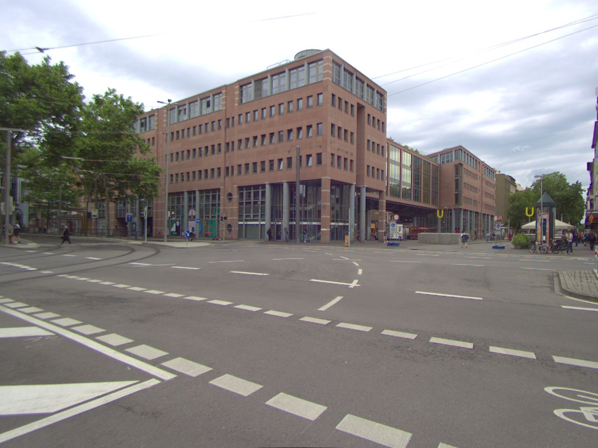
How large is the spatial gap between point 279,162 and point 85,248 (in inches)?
1058

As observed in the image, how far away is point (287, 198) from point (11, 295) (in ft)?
123

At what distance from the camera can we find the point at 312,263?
1356cm

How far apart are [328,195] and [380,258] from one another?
2327cm

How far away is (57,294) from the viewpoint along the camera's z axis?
7.27 metres

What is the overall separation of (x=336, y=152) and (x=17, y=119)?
29.0 meters

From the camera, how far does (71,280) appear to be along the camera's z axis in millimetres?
9124

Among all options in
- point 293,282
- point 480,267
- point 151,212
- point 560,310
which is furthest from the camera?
point 151,212

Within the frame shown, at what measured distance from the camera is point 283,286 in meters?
8.63

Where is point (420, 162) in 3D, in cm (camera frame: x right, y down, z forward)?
(2604, -1262, 7876)

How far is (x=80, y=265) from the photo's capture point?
1291 centimetres

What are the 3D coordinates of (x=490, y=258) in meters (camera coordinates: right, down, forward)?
(10.01, 1.75, 19.14)

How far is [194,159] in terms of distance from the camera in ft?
175

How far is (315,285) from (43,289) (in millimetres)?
6061

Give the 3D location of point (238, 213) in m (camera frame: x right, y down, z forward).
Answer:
(-7.95, -1.34, 48.31)

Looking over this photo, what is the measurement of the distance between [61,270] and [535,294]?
43.8 feet

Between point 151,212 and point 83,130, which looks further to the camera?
point 151,212

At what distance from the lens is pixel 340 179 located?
42908 mm

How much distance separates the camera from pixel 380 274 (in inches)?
447

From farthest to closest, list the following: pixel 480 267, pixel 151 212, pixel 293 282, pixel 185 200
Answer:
pixel 151 212
pixel 185 200
pixel 480 267
pixel 293 282

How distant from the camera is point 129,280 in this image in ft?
30.1

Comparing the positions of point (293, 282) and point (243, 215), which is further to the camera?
point (243, 215)

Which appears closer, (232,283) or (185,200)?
(232,283)
